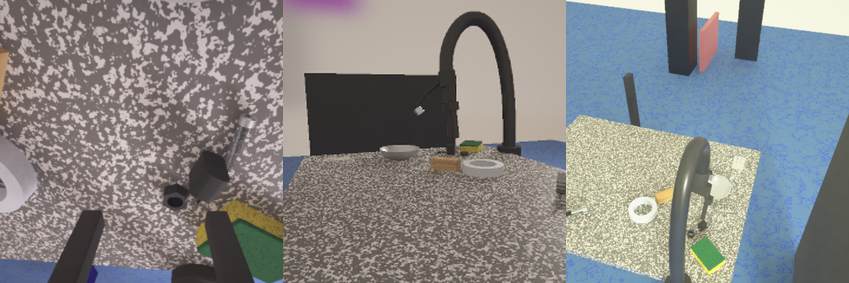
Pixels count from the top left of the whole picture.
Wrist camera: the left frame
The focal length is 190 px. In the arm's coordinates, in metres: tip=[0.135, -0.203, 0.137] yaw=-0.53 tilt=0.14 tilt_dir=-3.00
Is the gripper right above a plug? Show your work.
Plug: pixel (207, 177)
Spot straight below the gripper: (164, 158)
Error right in the image ≈ 0.037 m
Error up in the image ≈ 0.011 m, after correcting for the viewing angle (in raw pixels, the point is below the landing spot)
Image right, in the arm's axes = (cos(yaw), sin(yaw)) = (cos(-0.53), sin(-0.53)) = (0.863, -0.506)
Image up, in the arm's axes = (-sin(yaw), cos(yaw)) = (0.506, 0.863)
Move = error right × image right + error up × image up = 0.037 × (0.863, -0.506) + 0.011 × (0.506, 0.863) = (0.037, -0.009) m
Goal = tip + move = (0.135, -0.203) + (0.037, -0.009) = (0.172, -0.212) m
Distance to move = √(0.037² + (-0.009)²) = 0.038 m
Lined up (within 0.02 m)? 0.038 ≥ 0.02, so no
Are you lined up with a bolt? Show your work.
Bolt: pixel (240, 138)
Spot straight below the gripper: (164, 158)
Error right in the image ≈ 0.063 m
Error up in the image ≈ 0.032 m
Image right, in the arm's axes = (cos(yaw), sin(yaw)) = (cos(-0.53), sin(-0.53)) = (0.863, -0.506)
Image up, in the arm's axes = (-sin(yaw), cos(yaw)) = (0.506, 0.863)
Move = error right × image right + error up × image up = 0.063 × (0.863, -0.506) + 0.032 × (0.506, 0.863) = (0.071, -0.004) m
Goal = tip + move = (0.135, -0.203) + (0.071, -0.004) = (0.206, -0.207) m
Distance to move = √(0.071² + (-0.004)²) = 0.071 m
Lined up (within 0.02 m)? 0.071 ≥ 0.02, so no
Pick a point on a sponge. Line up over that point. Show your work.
Sponge: pixel (265, 244)
Spot straight below the gripper: (164, 158)
Error right in the image ≈ 0.106 m
Error up in the image ≈ -0.077 m
Image right, in the arm's axes = (cos(yaw), sin(yaw)) = (cos(-0.53), sin(-0.53)) = (0.863, -0.506)
Image up, in the arm's axes = (-sin(yaw), cos(yaw)) = (0.506, 0.863)
Move = error right × image right + error up × image up = 0.106 × (0.863, -0.506) + (-0.077) × (0.506, 0.863) = (0.053, -0.120) m
Goal = tip + move = (0.135, -0.203) + (0.053, -0.120) = (0.188, -0.323) m
Distance to move = √(0.053² + (-0.120)²) = 0.131 m
Already lined up (within 0.02 m)? 0.131 ≥ 0.02, so no
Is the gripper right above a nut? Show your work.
Nut: pixel (175, 201)
Spot straight below the gripper: (164, 158)
Error right in the image ≈ 0.014 m
Error up in the image ≈ -0.053 m
Image right, in the arm's axes = (cos(yaw), sin(yaw)) = (cos(-0.53), sin(-0.53)) = (0.863, -0.506)
Image up, in the arm's axes = (-sin(yaw), cos(yaw)) = (0.506, 0.863)
Move = error right × image right + error up × image up = 0.014 × (0.863, -0.506) + (-0.053) × (0.506, 0.863) = (-0.015, -0.053) m
Goal = tip + move = (0.135, -0.203) + (-0.015, -0.053) = (0.120, -0.256) m
Distance to move = √((-0.015)² + (-0.053)²) = 0.055 m
Lined up (within 0.02 m)? 0.055 ≥ 0.02, so no
